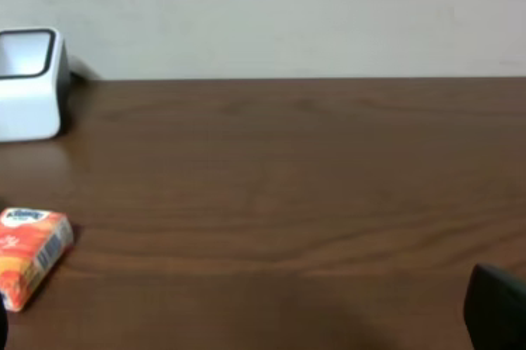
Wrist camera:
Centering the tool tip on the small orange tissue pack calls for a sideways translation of 5.6 inches left.
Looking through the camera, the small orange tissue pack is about 11.6 inches away.
